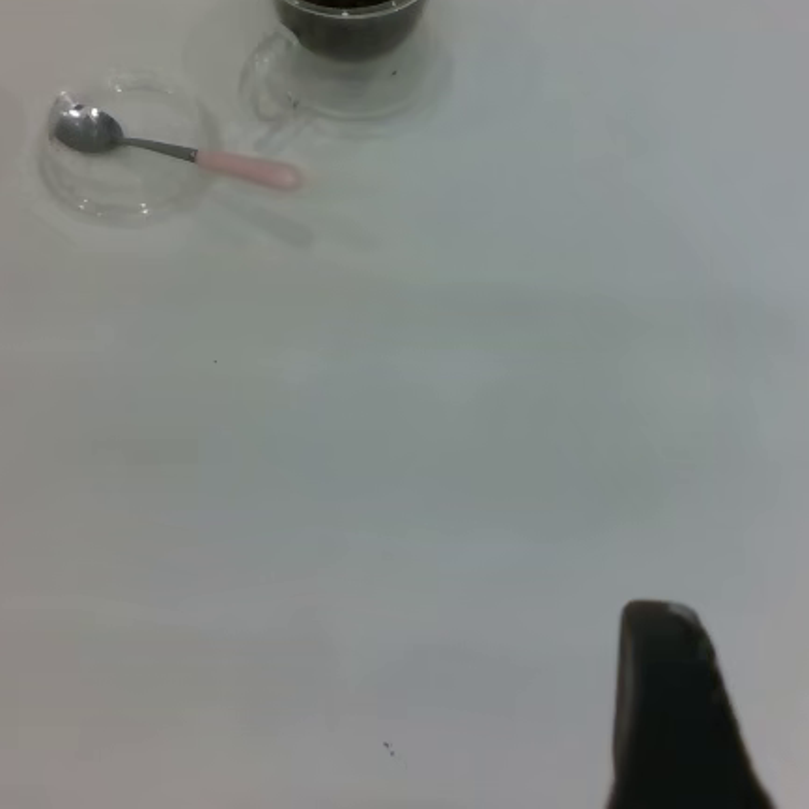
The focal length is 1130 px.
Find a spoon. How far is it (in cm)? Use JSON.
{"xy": [90, 131], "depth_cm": 57.4}
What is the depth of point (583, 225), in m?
0.563
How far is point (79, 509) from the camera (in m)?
0.482
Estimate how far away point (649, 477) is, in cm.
49.8
